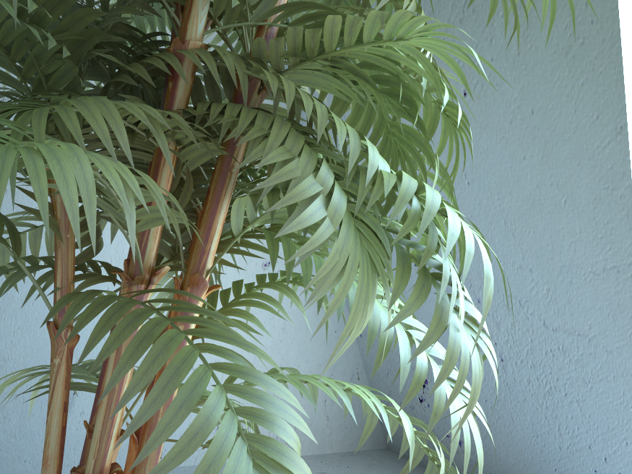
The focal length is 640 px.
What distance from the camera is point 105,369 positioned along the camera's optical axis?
0.76 meters

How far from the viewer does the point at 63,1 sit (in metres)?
0.60

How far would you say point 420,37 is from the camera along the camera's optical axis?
2.04 ft

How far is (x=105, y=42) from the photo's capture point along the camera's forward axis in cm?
79

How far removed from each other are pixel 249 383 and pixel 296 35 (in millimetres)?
412

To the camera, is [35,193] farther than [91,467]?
No

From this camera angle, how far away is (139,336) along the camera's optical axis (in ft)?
1.73

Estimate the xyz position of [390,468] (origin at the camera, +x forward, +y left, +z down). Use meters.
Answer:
(2.48, -0.29, 0.89)

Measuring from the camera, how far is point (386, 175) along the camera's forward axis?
21.7 inches

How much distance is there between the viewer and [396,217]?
203 centimetres

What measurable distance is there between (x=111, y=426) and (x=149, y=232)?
0.67ft

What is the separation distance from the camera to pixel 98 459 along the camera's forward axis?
2.20ft

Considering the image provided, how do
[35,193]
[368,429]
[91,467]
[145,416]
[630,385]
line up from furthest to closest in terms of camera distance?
[630,385] > [368,429] > [91,467] > [145,416] > [35,193]

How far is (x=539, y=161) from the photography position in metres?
1.57

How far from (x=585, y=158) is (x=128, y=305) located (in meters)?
1.22

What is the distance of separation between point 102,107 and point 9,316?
134 centimetres

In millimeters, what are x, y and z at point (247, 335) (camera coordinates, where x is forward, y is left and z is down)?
(2166, 230, 331)

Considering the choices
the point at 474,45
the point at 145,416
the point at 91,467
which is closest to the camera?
the point at 145,416

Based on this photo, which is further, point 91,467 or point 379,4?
point 379,4

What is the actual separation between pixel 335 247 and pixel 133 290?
256 millimetres

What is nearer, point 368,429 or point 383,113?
point 383,113

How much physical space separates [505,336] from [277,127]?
60.3 inches

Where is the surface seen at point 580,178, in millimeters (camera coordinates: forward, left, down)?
(1506, -629, -138)
